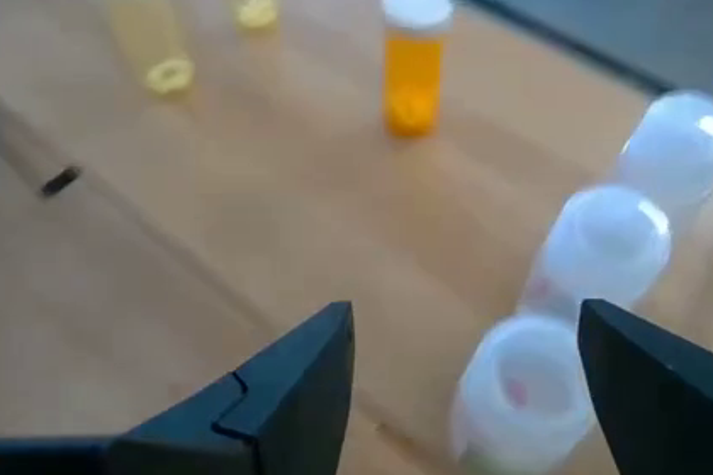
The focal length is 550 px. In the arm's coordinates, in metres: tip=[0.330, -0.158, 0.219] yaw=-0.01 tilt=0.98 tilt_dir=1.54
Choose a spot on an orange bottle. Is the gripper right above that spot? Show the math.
Orange bottle: at (413, 60)
Going straight down, the gripper lands at: (462, 380)
Error right in the picture ≈ -0.013 m
Error up in the picture ≈ 0.127 m
Picture right, in the arm's axes = (cos(yaw), sin(yaw)) = (cos(-0.01), sin(-0.01)) = (1.000, -0.010)
Picture up, in the arm's axes = (-sin(yaw), cos(yaw)) = (0.010, 1.000)
Move = error right * picture right + error up * picture up = -0.013 * (1.000, -0.010) + 0.127 * (0.010, 1.000) = (-0.012, 0.127) m
Target = tip + move = (0.330, -0.158) + (-0.012, 0.127) = (0.318, -0.031) m
Length of the move = sqrt((-0.012)^2 + 0.127^2) = 0.128 m
Lined up (within 0.02 m)? 0.128 >= 0.02, so no
